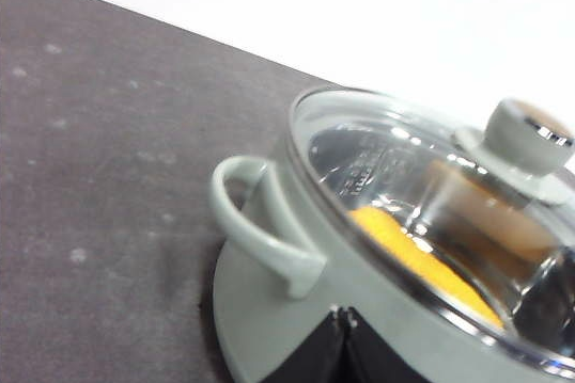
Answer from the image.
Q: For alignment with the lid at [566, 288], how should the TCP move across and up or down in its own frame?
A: Shift 14.9 cm to the right and 8.3 cm down.
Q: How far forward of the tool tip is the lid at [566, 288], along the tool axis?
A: About 18.7 cm along the axis.
